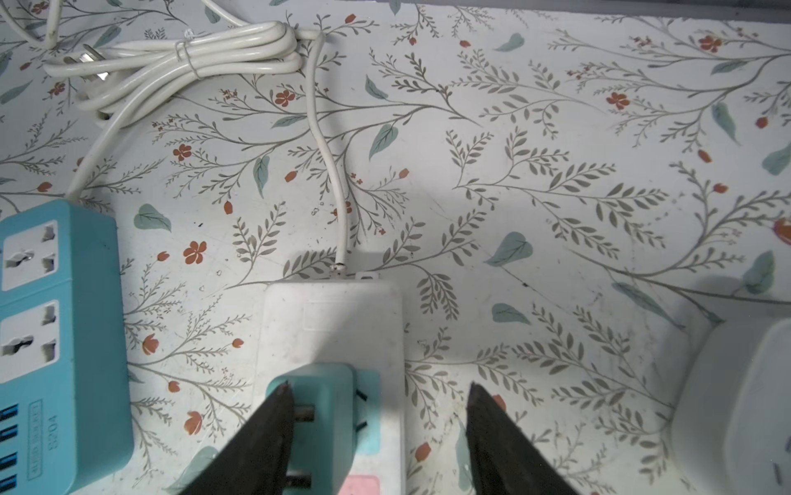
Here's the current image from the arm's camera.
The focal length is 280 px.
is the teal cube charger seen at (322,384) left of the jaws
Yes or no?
Yes
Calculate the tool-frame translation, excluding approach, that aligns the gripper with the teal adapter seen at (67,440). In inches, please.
6.2 left and 2.3 down
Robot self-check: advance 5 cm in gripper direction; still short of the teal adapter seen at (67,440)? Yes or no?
No
